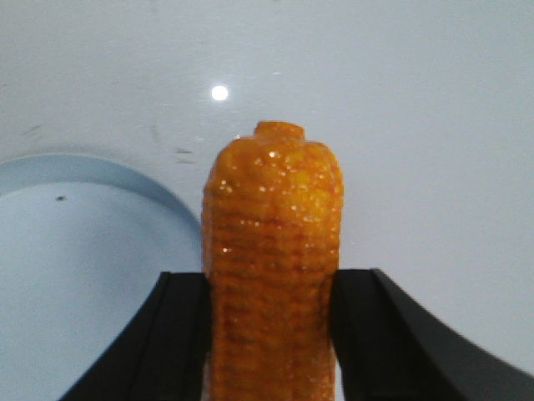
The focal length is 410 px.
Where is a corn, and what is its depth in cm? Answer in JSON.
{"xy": [273, 190], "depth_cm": 10.2}
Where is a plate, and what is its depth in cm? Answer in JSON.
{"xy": [92, 231], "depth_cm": 23.8}
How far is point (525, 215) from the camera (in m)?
0.268
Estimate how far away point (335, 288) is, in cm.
10.8
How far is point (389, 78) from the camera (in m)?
0.285
